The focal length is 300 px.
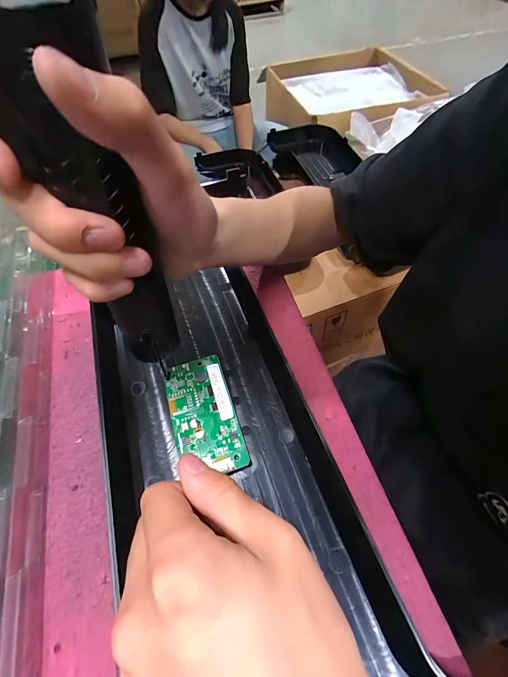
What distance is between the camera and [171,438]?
0.233 meters

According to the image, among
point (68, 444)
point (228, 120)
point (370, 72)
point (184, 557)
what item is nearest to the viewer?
point (184, 557)

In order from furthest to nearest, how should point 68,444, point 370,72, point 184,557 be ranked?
point 370,72, point 68,444, point 184,557

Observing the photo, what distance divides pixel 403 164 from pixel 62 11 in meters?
0.264

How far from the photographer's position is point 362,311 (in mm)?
670

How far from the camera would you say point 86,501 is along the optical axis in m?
0.216

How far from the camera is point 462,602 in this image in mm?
331

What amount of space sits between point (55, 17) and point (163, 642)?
0.625ft

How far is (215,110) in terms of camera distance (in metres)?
1.099

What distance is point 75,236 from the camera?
0.123m

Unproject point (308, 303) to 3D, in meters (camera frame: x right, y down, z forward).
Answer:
(0.110, -0.070, 0.616)

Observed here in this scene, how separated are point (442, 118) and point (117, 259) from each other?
0.276 m

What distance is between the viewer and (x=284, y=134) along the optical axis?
2.705ft

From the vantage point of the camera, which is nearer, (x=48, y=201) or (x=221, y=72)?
(x=48, y=201)

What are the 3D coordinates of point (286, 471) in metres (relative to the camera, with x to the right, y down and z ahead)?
(0.023, 0.095, 0.218)

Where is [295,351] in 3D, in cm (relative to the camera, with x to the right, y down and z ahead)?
(3.7, 1.2, 27.3)

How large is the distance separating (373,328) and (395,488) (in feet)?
1.607

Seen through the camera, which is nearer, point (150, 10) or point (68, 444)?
point (68, 444)

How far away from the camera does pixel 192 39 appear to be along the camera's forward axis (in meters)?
0.895

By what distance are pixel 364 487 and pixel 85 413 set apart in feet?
0.738

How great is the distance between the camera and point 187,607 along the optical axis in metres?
0.095

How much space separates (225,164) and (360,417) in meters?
0.804

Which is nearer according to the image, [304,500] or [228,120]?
[304,500]
